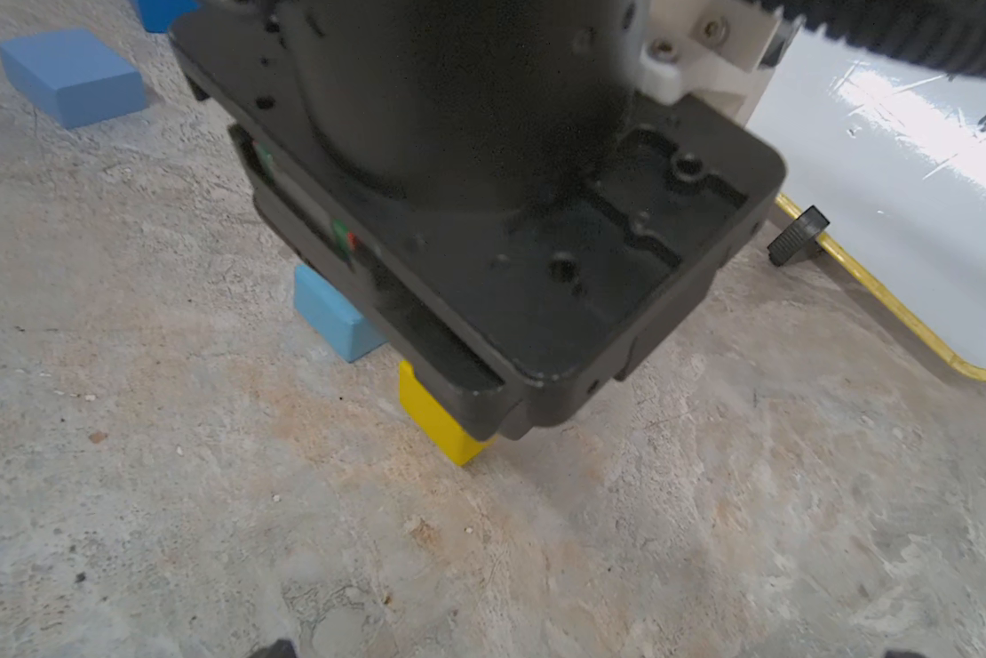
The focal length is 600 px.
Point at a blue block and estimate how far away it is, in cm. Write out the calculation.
Pixel: (67, 72)
Endpoints: (61, 30), (85, 124)
Size in the image = √((85 - 61)² + (124 - 30)²) = 97 px
Actual size ≈ 3.7 cm
Depth = focal length × actual size / size in the image = 600 × 3.7 / 97 = 22.9 cm
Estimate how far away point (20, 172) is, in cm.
20.2
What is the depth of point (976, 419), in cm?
30.7
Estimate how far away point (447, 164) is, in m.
0.085
